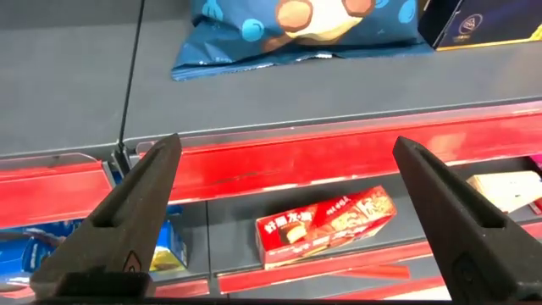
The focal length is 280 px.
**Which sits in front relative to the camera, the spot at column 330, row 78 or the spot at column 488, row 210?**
The spot at column 488, row 210

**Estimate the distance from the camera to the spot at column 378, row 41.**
About 21.4cm

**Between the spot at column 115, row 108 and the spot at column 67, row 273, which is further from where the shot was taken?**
The spot at column 115, row 108

